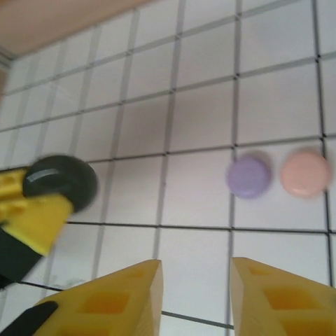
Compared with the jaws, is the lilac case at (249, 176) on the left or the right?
Right
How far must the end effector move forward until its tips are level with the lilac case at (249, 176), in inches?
7.8 inches
